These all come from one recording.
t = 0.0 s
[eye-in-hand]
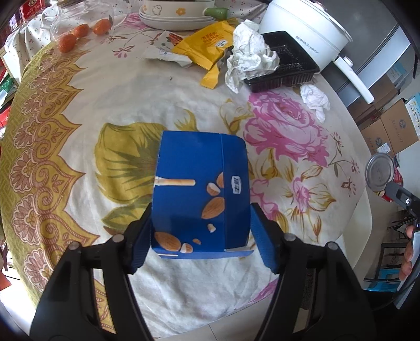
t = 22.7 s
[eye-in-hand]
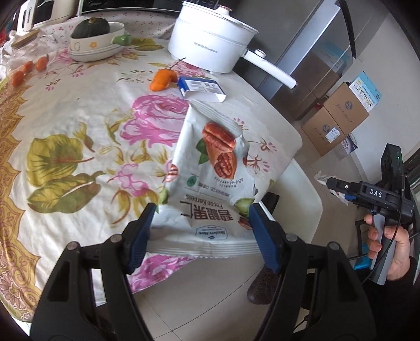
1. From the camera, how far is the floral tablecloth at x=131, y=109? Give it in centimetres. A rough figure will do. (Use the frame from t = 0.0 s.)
16 cm
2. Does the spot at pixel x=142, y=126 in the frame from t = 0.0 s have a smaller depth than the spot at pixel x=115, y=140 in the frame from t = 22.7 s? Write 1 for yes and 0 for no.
1
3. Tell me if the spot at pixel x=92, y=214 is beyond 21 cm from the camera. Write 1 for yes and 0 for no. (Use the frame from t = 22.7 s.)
0
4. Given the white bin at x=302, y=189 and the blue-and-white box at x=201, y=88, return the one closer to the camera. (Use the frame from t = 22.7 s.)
The blue-and-white box
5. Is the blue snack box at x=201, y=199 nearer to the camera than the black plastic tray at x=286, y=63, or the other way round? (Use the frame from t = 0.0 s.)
The blue snack box
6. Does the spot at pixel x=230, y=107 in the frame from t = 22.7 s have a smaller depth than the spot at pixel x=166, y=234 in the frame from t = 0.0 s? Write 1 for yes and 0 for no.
0
